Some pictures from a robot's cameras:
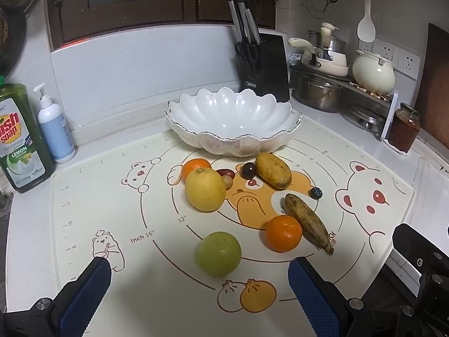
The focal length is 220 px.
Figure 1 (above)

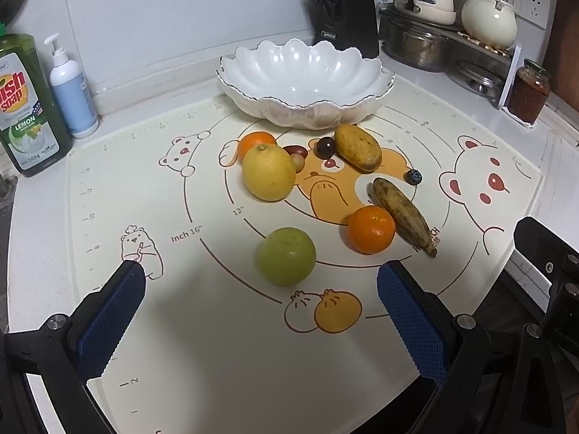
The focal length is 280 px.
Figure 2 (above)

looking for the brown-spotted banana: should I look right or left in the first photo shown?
Right.
